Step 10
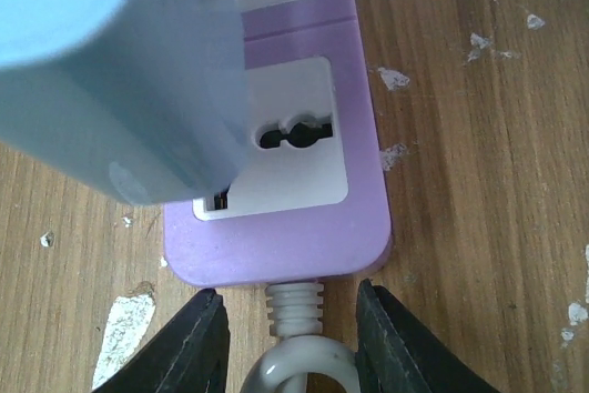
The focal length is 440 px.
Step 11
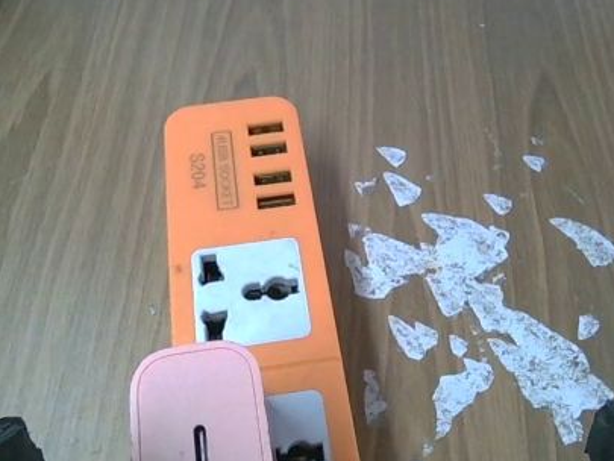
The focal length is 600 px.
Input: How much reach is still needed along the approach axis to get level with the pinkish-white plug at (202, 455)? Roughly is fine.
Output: 16 millimeters
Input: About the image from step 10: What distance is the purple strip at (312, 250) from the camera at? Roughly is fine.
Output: 85 millimeters
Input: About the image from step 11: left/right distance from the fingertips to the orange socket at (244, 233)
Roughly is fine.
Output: left: 23 millimeters
